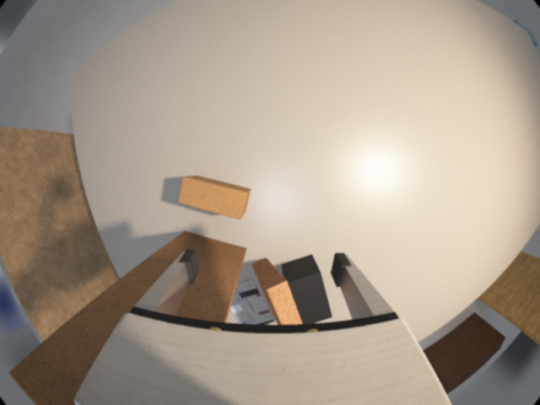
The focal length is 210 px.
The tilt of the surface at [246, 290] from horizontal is 0°.
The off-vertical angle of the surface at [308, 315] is 90°.
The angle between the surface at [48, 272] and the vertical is 0°.
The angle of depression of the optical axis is 82°.
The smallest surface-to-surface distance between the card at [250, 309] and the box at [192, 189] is 96 mm.
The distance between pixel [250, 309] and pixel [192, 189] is 195 mm.
